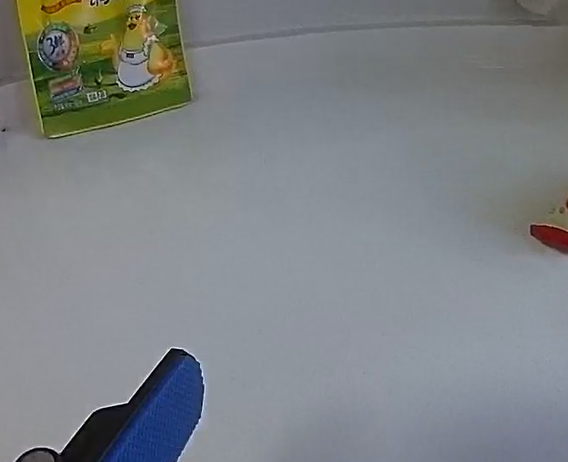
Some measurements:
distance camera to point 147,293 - 264 mm
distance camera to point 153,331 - 245 mm
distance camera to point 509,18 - 404 mm
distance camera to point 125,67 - 373 mm
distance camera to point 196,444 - 200 mm
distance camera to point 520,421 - 188 mm
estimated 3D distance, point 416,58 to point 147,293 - 293 mm
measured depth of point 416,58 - 416 mm
